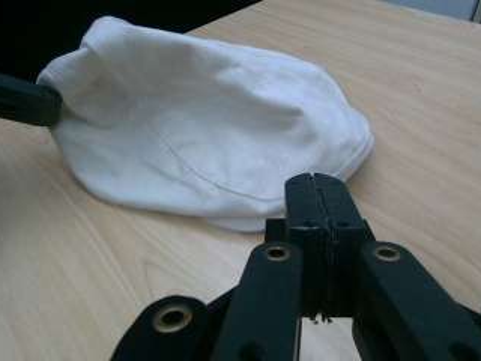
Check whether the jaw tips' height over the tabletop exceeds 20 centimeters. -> No
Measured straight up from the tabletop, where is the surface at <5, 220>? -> 0.0 centimeters
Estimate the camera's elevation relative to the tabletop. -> 18.0 centimeters
